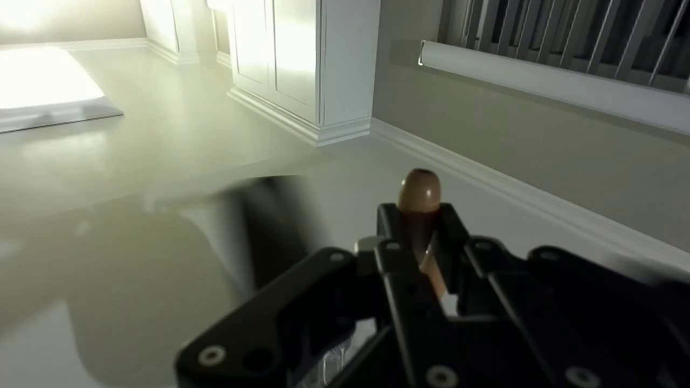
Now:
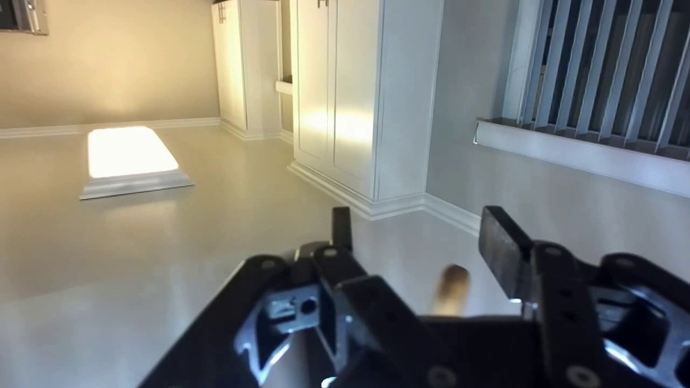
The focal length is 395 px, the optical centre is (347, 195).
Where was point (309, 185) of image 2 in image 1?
[252, 112]
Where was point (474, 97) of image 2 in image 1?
[420, 15]
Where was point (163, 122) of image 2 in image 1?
[80, 43]
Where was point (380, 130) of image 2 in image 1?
[324, 51]
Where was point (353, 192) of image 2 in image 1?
[298, 118]
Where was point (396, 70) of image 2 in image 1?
out of view
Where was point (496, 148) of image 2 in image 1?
[441, 69]
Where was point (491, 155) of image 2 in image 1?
[436, 77]
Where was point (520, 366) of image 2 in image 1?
on the gripper
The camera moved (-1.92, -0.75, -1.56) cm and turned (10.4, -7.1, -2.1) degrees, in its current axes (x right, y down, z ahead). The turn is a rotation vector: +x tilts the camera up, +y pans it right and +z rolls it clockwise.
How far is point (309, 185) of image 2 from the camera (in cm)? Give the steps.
In image 1: (252, 112)
Lens distortion: small
Without the rotation = (252, 112) rotated by (-10.4, 7.1, 2.1) degrees = (306, 184)
Disparity in x = 306 − 309 = -3 px, too small to triangulate
Depth by eye ≈ 231.2 cm
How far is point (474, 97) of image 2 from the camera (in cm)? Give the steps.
In image 1: (420, 15)
Lens distortion: small
Without the rotation = (420, 15) rotated by (-10.4, 7.1, 2.1) degrees = (471, 95)
Disparity in x = 471 − 474 = -3 px, too small to triangulate
Depth by eye ≈ 174.8 cm
